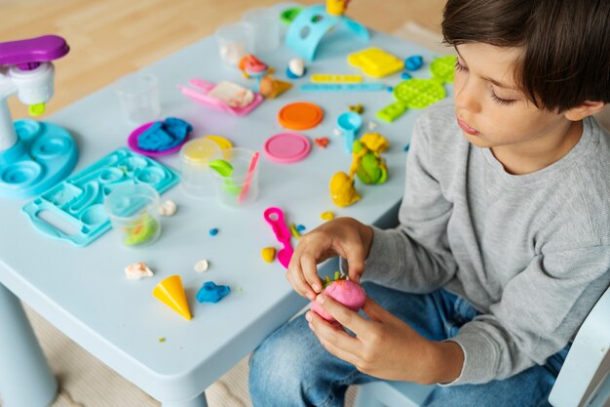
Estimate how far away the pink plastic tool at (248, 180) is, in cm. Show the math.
Edges: (258, 152), (240, 203)
Actual span parallel to the image plane ≈ 7.3 cm
Span in pixels = √((258 - 240)² + (203 - 152)²) = 54 px
Focal length ≈ 660 px
Distance = focal length · actual span / span in pixels = 660 · 7.3 / 54 = 89.2 cm
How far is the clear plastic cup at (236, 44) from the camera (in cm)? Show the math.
Edges: (234, 22), (234, 67)
Actual span parallel to the image plane ≈ 7.8 cm
Span in pixels = 67 - 22 = 45 px
Distance = focal length · actual span / span in pixels = 660 · 7.8 / 45 = 114.4 cm
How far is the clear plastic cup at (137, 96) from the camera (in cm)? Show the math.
Edges: (137, 72), (137, 126)
Actual span parallel to the image plane ≈ 8.3 cm
Span in pixels = 126 - 72 = 54 px
Distance = focal length · actual span / span in pixels = 660 · 8.3 / 54 = 101.4 cm
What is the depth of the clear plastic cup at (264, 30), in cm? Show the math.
Edges: (261, 8), (261, 52)
Actual span parallel to the image plane ≈ 8.2 cm
Span in pixels = 52 - 8 = 44 px
Distance = focal length · actual span / span in pixels = 660 · 8.2 / 44 = 123.0 cm
